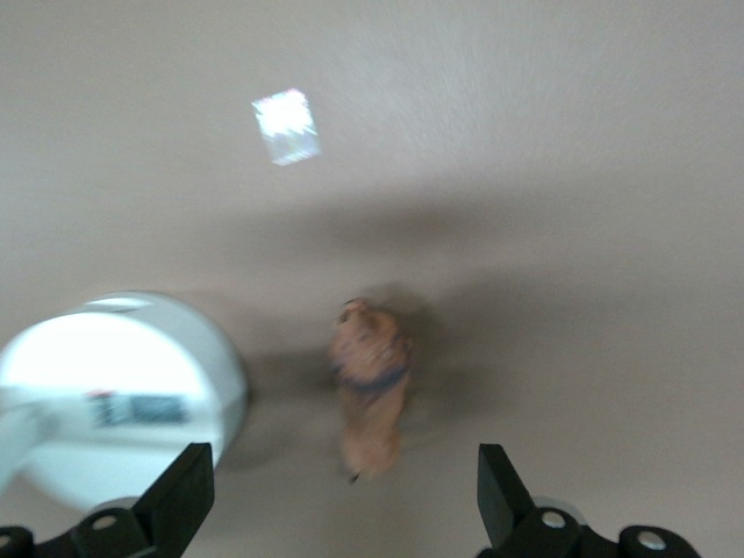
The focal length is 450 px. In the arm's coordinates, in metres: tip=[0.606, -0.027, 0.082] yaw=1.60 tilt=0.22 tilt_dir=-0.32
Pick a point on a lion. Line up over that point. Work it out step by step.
Lion: pixel (370, 390)
Spot straight below the gripper: (356, 410)
Error right in the picture ≈ 0.007 m
Error up in the picture ≈ 0.016 m
Picture right, in the arm's axes = (cos(yaw), sin(yaw)) = (cos(1.60), sin(1.60)) = (-0.029, 1.000)
Picture up, in the arm's axes = (-sin(yaw), cos(yaw)) = (-1.000, -0.029)
Move = error right * picture right + error up * picture up = 0.007 * (-0.029, 1.000) + 0.016 * (-1.000, -0.029) = (-0.016, 0.007) m
New position = tip + move = (0.606, -0.027) + (-0.016, 0.007) = (0.590, -0.020) m
Distance to move = sqrt((-0.016)^2 + 0.007^2) = 0.017 m
Lined up to begin with (within 0.02 m)? 0.017 < 0.02, so yes
